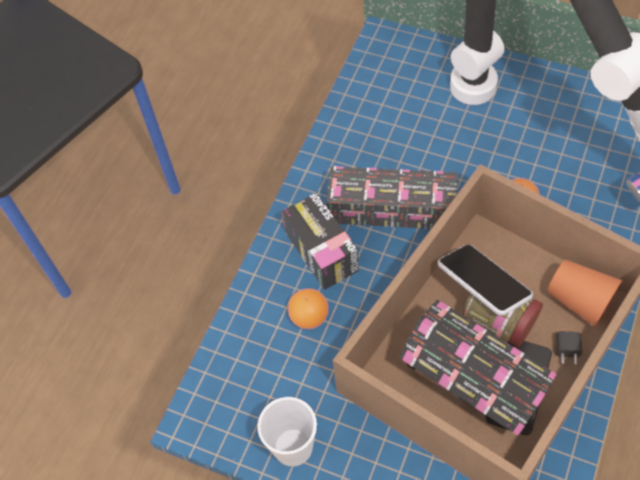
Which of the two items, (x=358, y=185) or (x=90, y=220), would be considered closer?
(x=358, y=185)

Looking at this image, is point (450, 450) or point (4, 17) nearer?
point (450, 450)

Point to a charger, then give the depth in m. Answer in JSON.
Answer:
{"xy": [568, 345], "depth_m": 1.319}

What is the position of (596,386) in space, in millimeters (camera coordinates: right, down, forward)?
(410, 217, 1314)

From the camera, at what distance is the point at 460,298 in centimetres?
139.9

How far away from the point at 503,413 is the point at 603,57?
497mm

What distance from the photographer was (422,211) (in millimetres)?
1428

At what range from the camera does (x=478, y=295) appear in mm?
1282

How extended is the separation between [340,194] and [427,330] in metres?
0.321

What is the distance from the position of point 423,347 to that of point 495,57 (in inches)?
22.71

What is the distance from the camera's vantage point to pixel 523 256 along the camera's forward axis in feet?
4.695

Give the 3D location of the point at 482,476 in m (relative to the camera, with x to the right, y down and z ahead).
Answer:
(0.223, 0.324, 1.213)

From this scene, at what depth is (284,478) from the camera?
50.06 inches

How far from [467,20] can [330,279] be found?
0.486 metres

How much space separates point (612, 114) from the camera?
5.154ft

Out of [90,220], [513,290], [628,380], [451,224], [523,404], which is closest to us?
[523,404]

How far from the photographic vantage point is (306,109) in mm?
2398

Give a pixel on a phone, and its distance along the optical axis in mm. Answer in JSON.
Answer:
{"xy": [485, 279], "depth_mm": 1305}

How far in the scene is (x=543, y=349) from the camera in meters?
1.337
